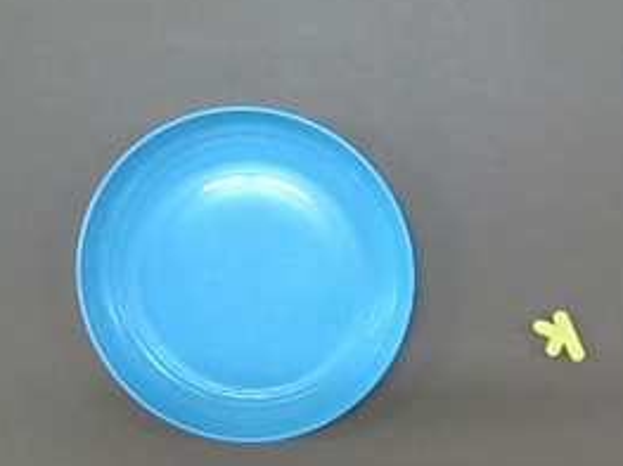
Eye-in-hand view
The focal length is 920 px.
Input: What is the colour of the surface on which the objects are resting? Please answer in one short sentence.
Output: The surface is grey.
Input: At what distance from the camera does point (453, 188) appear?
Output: 554 millimetres
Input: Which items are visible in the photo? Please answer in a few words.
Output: A blue plate and a yellow-green letter K.
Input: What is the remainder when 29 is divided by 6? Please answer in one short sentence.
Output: The remainder is 5.
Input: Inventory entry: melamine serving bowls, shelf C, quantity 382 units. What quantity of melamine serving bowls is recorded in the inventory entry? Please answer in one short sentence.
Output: The recorded quantity is 382 units.
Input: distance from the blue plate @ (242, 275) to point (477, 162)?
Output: 156 millimetres
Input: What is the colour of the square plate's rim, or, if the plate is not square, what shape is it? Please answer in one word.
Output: Round.
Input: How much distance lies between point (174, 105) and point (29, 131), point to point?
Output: 89 millimetres
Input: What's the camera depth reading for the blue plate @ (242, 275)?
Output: 557 millimetres
